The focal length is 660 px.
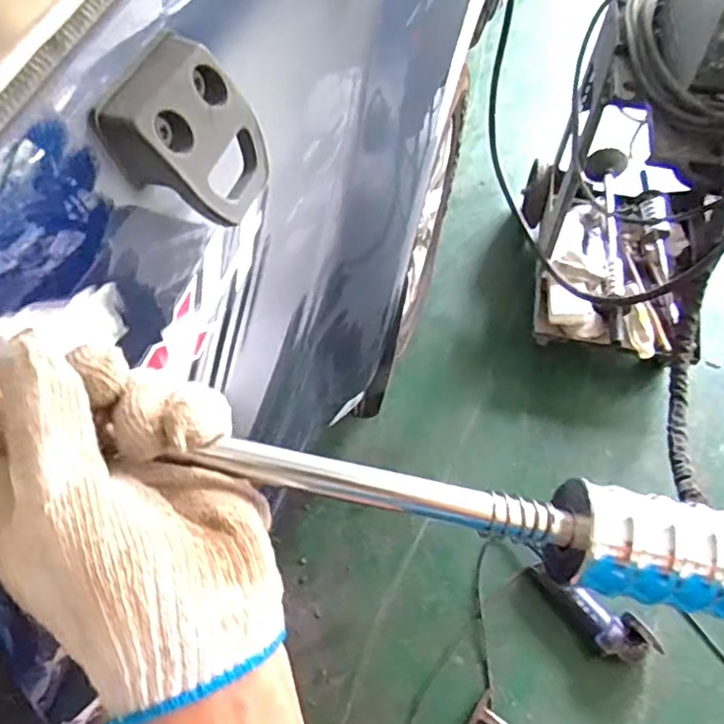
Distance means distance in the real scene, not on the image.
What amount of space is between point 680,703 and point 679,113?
3.629 feet

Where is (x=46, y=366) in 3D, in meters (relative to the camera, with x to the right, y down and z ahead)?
(-0.107, 0.001, 0.227)

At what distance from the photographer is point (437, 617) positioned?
1.358 metres

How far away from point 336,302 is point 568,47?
153.6cm

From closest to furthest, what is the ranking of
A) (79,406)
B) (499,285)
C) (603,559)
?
(79,406)
(603,559)
(499,285)

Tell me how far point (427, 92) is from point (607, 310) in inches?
35.40

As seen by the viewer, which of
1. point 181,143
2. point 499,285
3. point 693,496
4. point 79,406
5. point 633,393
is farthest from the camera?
point 499,285

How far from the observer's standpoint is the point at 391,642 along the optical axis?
1339 millimetres

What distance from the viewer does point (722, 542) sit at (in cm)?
26.9

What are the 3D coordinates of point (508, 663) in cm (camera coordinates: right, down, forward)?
(29.7, 61.3, 130.5)

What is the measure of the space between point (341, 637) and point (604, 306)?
95.9 centimetres

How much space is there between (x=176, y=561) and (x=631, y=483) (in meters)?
1.485

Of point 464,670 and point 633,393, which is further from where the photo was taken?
point 633,393

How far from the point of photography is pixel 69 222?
30.4 cm

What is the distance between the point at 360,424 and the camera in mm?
1541

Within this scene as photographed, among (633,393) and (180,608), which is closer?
(180,608)

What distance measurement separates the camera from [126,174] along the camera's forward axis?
13.02 inches

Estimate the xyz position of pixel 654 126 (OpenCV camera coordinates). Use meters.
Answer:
(0.505, -0.406, 1.120)

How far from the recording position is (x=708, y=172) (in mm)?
1079

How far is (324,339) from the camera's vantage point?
0.781m

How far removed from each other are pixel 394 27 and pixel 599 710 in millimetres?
1230

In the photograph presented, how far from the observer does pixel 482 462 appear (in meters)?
1.374

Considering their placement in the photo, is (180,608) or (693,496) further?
(693,496)
